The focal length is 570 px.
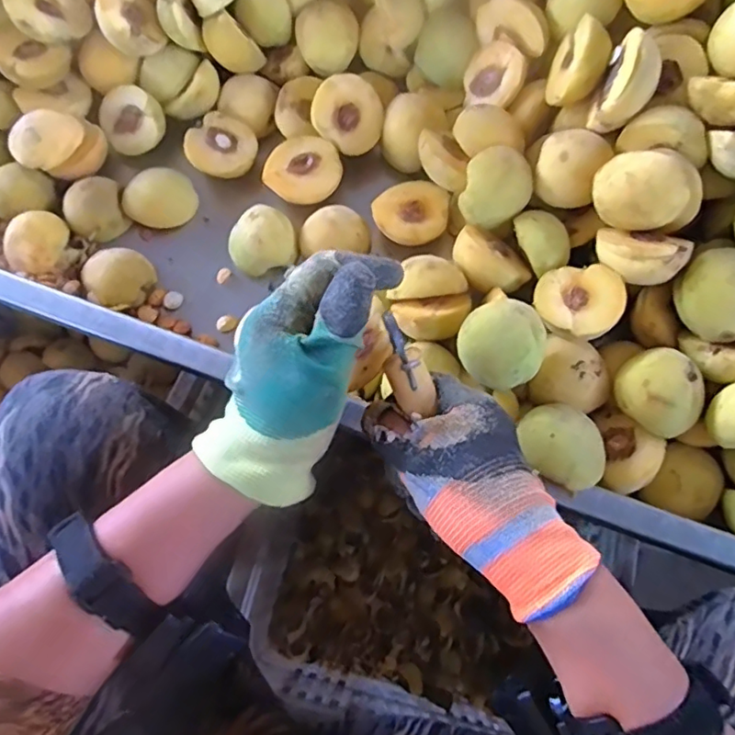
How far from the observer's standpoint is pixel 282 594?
26.94 inches

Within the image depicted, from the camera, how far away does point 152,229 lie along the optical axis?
0.505 meters

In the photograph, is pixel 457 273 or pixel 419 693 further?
pixel 419 693

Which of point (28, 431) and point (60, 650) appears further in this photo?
point (28, 431)

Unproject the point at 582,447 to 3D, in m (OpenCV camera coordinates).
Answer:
(0.142, 0.053, 0.375)

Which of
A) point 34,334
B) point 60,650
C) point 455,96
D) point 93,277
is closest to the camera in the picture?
point 60,650

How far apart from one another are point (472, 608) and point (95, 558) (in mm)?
501

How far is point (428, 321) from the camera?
16.45 inches

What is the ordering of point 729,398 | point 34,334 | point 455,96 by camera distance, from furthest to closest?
point 34,334, point 455,96, point 729,398

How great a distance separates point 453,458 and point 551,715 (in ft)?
0.475

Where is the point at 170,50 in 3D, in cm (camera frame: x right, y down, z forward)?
(-17.8, -28.5, 51.4)

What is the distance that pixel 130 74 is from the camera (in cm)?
52.6

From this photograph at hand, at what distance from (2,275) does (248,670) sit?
34.3 centimetres

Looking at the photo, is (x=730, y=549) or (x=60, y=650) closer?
(x=60, y=650)

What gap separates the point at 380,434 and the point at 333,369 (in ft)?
0.170

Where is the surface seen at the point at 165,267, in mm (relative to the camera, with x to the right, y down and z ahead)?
(-175, -87, 496)

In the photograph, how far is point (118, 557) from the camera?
0.298m

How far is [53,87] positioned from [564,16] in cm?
44.2

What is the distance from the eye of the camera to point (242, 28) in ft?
1.687

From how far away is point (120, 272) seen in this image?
46.5 centimetres

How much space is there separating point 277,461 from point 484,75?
38.1cm

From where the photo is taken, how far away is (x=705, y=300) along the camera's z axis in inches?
15.49

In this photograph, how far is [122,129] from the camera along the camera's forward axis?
513 millimetres
